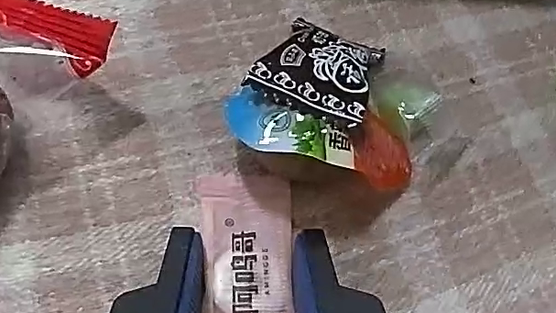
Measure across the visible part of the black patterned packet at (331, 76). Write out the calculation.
Real size: about 2.6 cm
Endpoints: (268, 52), (370, 92)
Size in pixels = sqrt((370 - 268)^2 + (92 - 52)^2) = 110 px
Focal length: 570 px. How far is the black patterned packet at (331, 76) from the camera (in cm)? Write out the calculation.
Depth = focal length * real size / size in pixels = 570 * 2.6 / 110 = 13.5 cm
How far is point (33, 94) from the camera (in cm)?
14.9
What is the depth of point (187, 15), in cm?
16.9
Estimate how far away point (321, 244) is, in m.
0.117
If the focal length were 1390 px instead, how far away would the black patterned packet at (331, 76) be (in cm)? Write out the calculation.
Depth = focal length * real size / size in pixels = 1390 * 2.6 / 110 = 32.9 cm
